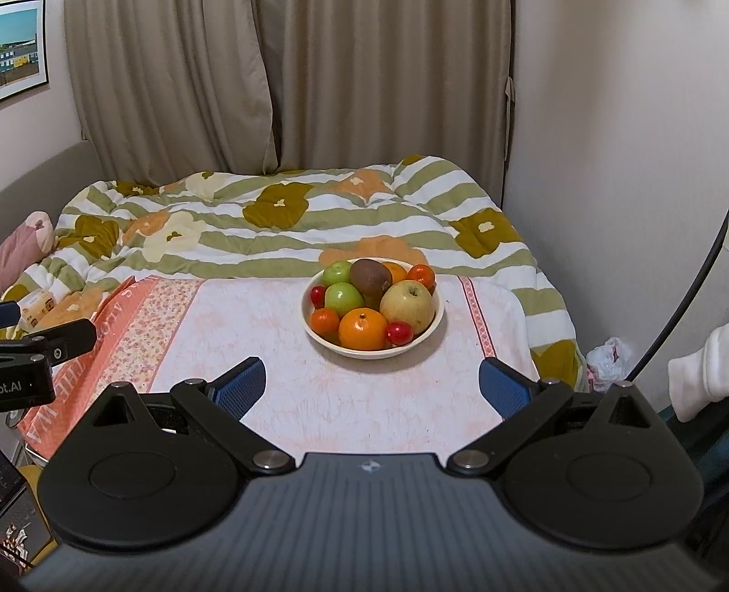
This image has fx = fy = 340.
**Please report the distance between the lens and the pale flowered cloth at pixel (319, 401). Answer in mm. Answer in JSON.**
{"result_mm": 376}

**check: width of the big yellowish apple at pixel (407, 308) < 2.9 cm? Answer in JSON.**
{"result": false}

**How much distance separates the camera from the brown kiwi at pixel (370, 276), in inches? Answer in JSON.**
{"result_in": 17.5}

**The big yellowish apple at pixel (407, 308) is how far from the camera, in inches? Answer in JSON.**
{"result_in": 16.4}

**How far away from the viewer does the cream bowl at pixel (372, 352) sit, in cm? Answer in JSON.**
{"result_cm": 39.0}

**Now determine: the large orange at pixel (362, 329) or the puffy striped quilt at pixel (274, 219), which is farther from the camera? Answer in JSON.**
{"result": "puffy striped quilt"}

